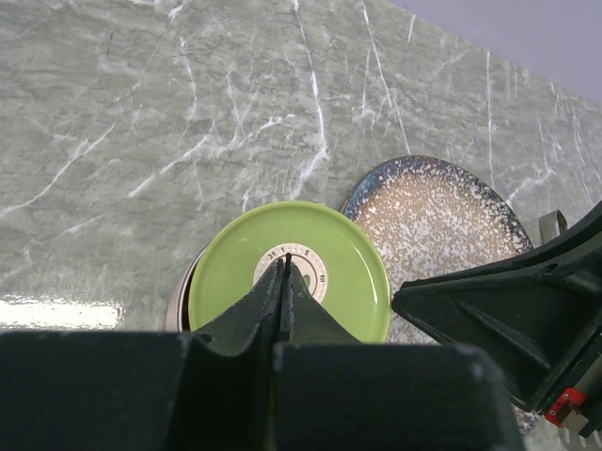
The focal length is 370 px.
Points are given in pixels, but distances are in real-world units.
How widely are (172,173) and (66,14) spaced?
0.15 metres

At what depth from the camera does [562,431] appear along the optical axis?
0.37m

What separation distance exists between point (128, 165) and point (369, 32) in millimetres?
337

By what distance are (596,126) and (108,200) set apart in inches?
31.59

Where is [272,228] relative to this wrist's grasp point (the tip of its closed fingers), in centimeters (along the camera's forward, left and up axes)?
(6.4, 1.0, 1.7)

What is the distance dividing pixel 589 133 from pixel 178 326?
29.71 inches

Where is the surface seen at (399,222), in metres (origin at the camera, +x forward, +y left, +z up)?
(0.352, -0.095, 0.005)

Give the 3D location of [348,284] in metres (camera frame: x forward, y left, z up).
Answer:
(0.224, -0.030, -0.034)

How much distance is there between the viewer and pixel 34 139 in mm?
243

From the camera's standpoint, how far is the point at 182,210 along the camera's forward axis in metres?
0.27

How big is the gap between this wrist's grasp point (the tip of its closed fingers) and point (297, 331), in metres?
0.07

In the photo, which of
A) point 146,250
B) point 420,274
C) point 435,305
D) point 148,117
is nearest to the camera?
point 435,305

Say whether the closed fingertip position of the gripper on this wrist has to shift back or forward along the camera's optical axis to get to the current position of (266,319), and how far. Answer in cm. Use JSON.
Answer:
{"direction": "back", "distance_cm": 6.1}

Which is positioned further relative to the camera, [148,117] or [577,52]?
[577,52]

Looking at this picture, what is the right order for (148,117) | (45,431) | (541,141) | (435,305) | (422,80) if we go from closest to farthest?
1. (45,431)
2. (435,305)
3. (148,117)
4. (422,80)
5. (541,141)

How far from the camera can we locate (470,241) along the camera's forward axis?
1.275 feet

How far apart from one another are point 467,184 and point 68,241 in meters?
0.38

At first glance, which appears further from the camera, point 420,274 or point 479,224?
point 479,224

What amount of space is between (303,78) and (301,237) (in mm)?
217

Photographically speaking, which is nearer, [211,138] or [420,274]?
[211,138]

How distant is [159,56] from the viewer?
12.01 inches

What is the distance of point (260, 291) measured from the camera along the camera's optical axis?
0.11 metres

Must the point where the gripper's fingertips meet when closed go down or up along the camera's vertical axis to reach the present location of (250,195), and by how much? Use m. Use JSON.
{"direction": "up", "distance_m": 0.044}

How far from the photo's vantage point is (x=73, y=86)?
0.870 ft

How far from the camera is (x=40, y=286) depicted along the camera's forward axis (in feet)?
0.72

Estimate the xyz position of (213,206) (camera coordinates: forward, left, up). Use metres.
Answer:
(0.283, 0.066, 0.017)

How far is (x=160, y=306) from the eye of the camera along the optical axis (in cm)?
24.4
